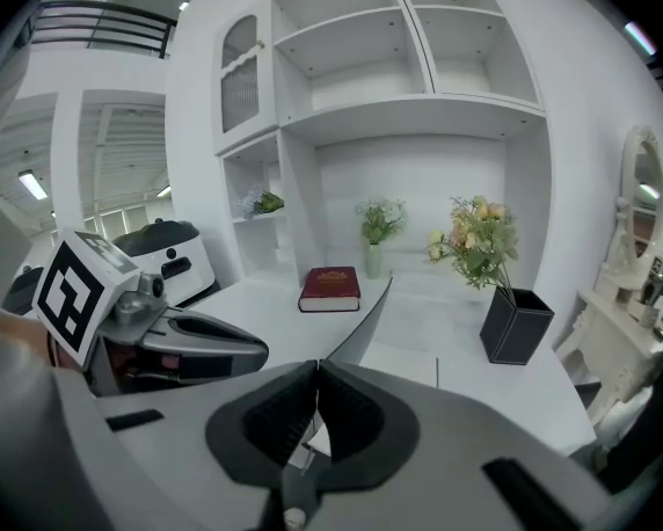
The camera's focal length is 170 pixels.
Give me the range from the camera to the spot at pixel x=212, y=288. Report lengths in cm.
92.2 centimetres.
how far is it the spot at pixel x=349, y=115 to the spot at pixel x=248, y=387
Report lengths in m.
0.570 metres.
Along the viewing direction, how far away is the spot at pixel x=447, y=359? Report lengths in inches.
10.7 inches.
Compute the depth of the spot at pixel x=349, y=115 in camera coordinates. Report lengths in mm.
393 millimetres.
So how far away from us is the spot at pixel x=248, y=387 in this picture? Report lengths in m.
0.062 metres.
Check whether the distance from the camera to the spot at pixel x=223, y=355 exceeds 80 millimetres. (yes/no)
Yes.
